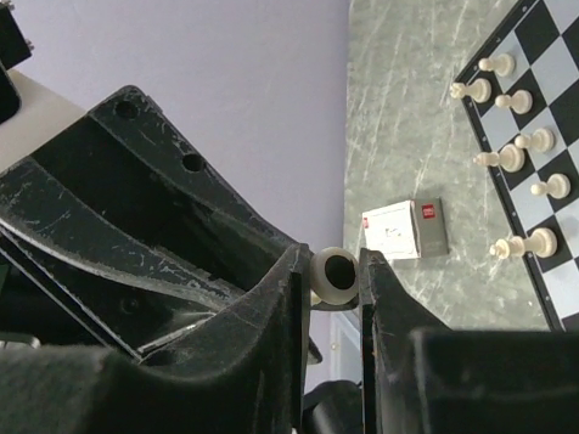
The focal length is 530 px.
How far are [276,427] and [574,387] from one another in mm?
59

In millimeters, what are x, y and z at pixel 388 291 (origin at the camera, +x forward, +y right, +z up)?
(105, 20, -15)

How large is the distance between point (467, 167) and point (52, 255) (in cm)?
34.3

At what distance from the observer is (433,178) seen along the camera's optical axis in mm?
492

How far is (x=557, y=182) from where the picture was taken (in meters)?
0.313

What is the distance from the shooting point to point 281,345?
0.282 ft

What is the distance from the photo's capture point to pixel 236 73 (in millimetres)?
634

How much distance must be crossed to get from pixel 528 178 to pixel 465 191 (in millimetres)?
101

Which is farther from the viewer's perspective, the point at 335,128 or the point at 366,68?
the point at 335,128

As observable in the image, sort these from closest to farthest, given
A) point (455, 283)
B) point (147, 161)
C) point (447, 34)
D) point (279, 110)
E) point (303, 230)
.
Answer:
point (147, 161) → point (447, 34) → point (455, 283) → point (279, 110) → point (303, 230)

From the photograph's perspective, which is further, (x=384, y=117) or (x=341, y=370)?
(x=341, y=370)

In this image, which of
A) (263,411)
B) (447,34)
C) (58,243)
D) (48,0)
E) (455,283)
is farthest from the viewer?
(48,0)

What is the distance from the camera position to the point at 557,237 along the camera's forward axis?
32.6cm

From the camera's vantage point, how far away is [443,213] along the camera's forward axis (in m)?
0.480

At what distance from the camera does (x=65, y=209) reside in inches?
7.29

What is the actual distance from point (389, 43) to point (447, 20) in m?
0.109

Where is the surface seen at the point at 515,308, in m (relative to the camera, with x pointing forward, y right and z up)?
(0.398, 0.177, -0.072)

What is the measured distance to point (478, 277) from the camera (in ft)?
1.445

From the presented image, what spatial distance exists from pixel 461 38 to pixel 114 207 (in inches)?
13.22

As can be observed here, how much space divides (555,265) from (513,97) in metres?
0.115

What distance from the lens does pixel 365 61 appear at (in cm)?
60.0

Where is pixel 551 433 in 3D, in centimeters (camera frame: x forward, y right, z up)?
(2.9, 1.5, -1.2)
